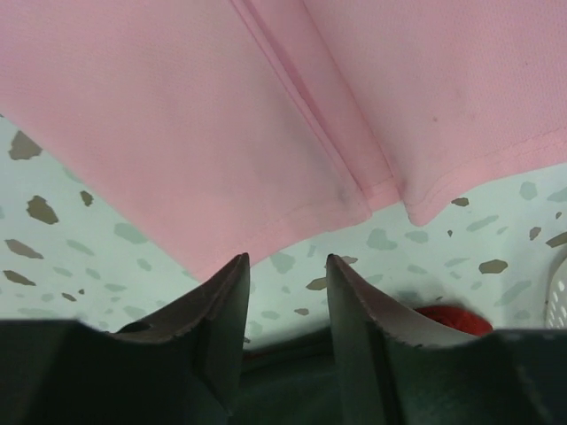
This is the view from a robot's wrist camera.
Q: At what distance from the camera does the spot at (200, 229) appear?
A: 0.193m
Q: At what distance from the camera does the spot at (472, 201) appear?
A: 0.190m
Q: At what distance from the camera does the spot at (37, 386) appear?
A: 0.030m
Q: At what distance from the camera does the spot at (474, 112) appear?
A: 0.156m
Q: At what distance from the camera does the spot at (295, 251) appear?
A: 0.213m
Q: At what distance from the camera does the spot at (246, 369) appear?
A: 0.269m
